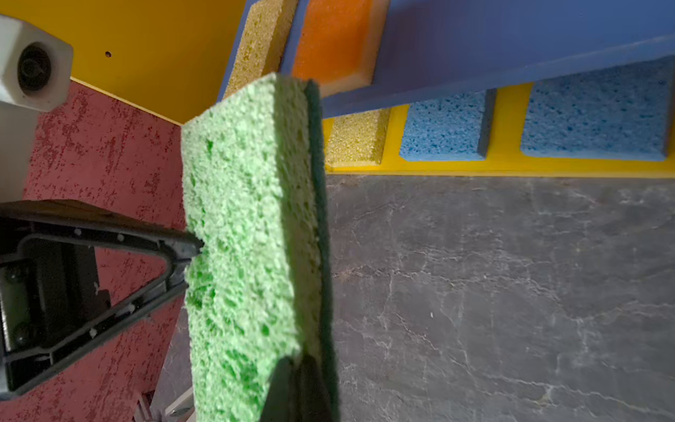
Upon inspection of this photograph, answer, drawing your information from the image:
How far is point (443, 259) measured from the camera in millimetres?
332

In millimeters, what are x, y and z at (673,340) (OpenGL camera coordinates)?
(179, -64, -230)

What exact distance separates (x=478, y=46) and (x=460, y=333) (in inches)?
8.28

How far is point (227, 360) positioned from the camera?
4.70 inches

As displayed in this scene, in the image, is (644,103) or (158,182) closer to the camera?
(644,103)

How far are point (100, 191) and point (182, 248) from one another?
1.992 ft

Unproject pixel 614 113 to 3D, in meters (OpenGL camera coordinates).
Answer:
(0.170, 0.058, -0.246)

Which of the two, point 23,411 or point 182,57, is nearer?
point 182,57

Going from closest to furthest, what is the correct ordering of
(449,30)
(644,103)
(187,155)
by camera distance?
1. (187,155)
2. (449,30)
3. (644,103)

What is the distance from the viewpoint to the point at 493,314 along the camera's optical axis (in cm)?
29.5

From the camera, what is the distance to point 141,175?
2.139 ft

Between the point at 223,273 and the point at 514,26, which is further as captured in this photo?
the point at 514,26

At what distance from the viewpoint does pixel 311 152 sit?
101mm

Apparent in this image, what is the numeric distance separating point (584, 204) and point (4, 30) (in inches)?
13.21

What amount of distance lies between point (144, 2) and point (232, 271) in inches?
15.09

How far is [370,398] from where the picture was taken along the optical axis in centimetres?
35.0

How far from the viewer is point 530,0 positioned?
16.3 cm

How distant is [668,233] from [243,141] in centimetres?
25.7

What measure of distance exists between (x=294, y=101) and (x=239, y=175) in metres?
0.028

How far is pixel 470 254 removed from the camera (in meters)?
0.316

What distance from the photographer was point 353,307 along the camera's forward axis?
1.272 feet

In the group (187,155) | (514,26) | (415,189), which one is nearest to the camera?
(187,155)

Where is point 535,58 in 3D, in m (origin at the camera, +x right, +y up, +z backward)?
(0.081, 0.060, -0.157)
